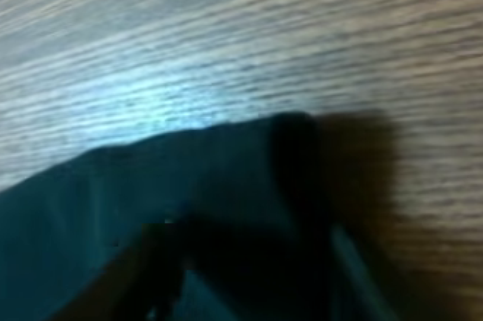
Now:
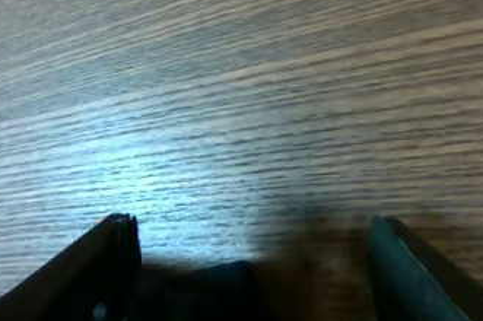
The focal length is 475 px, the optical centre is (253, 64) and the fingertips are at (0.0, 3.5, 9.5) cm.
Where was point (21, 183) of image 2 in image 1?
[43, 119]
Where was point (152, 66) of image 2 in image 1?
out of view
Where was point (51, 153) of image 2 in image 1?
[71, 90]
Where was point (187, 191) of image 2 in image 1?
[198, 119]
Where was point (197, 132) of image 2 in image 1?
[208, 60]
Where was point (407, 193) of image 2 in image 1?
[418, 111]
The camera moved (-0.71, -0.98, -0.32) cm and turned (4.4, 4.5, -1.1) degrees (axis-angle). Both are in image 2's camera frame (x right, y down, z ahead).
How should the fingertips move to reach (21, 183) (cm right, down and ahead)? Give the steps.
In image 1: (43, 119)
Lens distortion: small
Corrected for the turn = (43, 119) rotated by (-4.4, -4.5, 1.1) degrees = (-8, 155)
Parallax in x = -8 − 21 = -29 px
Pixels from centre = -8 − 253 = -261 px
Depth = (focal length × move right − pixels from centre × move ahead) / parallax = (475 × (-0.71) − (-261) × (-0.32)) / (-29) = (-337.25 − 83.52) / (-29) = -420.77 / (-29) = 14.5 cm
Right of the camera = (x − centre x) × depth / focal length = (21 − 253) × 14.5 / 475 = -7.1 cm
Down from the camera = (y − centre y) × depth / focal length = (183 − 64) × 14.5 / 475 = 3.6 cm
From the fingertips = (right, down, depth) − fingertips = (-7.1, 3.6, 14.5) − (0.0, 3.5, 9.5) = (-7.1, 0.1, 5.0) cm
Would closing now pinch that exact spot? no
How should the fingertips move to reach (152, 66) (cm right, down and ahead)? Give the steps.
In image 1: out of view, so can't triangulate
Depth ≈ 13.9 cm
Right of the camera = (x − centre x) × depth / focal length = (152 − 253) × 13.9 / 475 = -3.0 cm
Down from the camera = (y − centre y) × depth / focal length = (66 − 64) × 13.9 / 475 = 0.1 cm
From the fingertips = (right, down, depth) − fingertips = (-3.0, 0.1, 13.9) − (0.0, 3.5, 9.5) = (-3.0, -3.4, 4.4) cm
Would closing now pinch that exact spot? no
